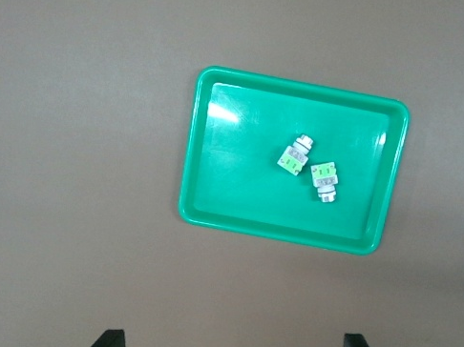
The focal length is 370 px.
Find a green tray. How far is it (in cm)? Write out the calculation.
Position in the image: (249, 115)
Endpoints: (188, 142), (393, 180)
Size in pixels = sqrt((393 - 188)^2 + (180 - 142)^2) = 208 px
True size ≈ 33.6 cm
Distance = focal length * true size / size in pixels = 370 * 33.6 / 208 = 59.8 cm
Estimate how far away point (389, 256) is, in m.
0.642
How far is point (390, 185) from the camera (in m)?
0.597
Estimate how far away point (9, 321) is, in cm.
67.6
